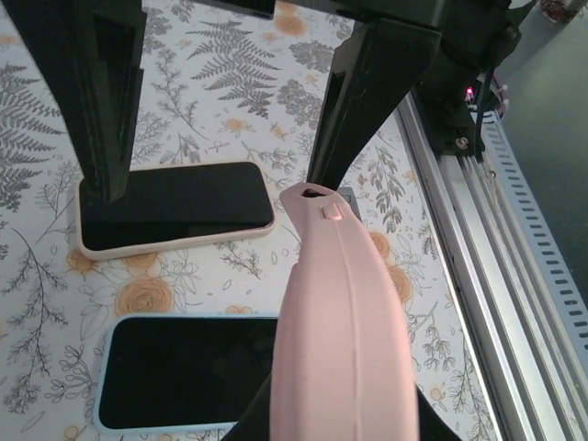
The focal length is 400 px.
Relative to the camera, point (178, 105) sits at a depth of 40 cm.
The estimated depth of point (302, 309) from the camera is 7 cm.
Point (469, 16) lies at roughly 38 cm from the camera.
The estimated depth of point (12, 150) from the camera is 34 cm.
